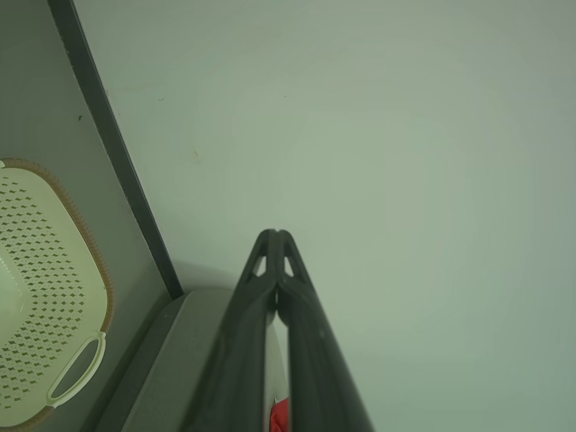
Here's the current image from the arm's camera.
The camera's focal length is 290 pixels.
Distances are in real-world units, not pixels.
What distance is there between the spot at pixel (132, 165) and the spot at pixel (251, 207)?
28.2 cm
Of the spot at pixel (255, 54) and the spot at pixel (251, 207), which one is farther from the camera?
The spot at pixel (251, 207)
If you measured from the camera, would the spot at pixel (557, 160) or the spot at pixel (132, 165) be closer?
The spot at pixel (557, 160)
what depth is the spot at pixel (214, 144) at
61.0 cm
